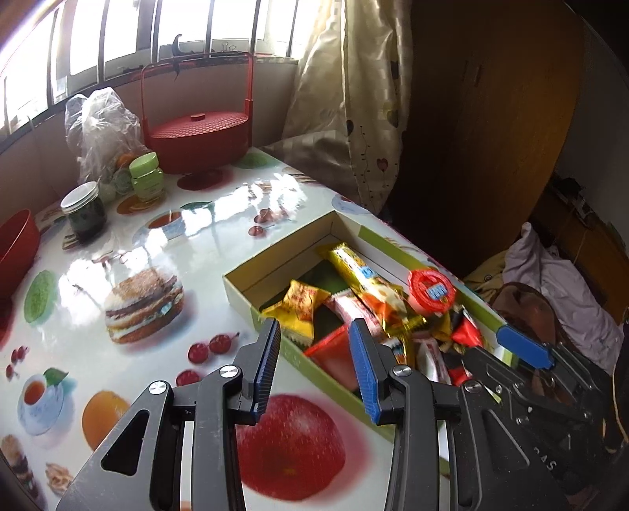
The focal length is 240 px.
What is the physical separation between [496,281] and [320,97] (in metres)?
0.858

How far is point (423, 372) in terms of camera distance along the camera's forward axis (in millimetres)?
164

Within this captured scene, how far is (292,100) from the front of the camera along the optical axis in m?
0.620

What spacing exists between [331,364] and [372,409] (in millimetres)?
84

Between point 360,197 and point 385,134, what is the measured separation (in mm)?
205

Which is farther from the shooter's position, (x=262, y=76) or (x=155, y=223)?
(x=262, y=76)

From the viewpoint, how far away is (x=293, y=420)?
0.486ft

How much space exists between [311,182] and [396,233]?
6.36 inches

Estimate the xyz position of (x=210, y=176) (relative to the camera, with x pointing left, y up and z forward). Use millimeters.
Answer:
(175, 150, 369)

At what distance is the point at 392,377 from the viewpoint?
7.4cm

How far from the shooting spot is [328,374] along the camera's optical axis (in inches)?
5.86

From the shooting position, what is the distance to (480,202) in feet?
2.367

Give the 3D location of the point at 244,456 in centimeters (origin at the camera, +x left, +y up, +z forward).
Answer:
(4.7, -13.3, 12.3)

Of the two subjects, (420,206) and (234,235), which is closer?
(234,235)

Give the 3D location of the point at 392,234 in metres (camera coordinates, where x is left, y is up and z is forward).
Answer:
(-0.106, 0.040, 0.307)

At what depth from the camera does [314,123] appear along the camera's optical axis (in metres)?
0.666

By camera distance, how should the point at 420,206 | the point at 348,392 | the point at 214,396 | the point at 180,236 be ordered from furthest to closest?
1. the point at 420,206
2. the point at 180,236
3. the point at 348,392
4. the point at 214,396

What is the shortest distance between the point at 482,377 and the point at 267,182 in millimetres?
370

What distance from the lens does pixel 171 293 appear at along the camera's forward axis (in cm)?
20.6

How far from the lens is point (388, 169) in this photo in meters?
0.651

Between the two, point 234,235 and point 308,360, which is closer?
point 308,360

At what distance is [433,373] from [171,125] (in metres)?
0.564

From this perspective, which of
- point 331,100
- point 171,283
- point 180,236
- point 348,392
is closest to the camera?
point 348,392
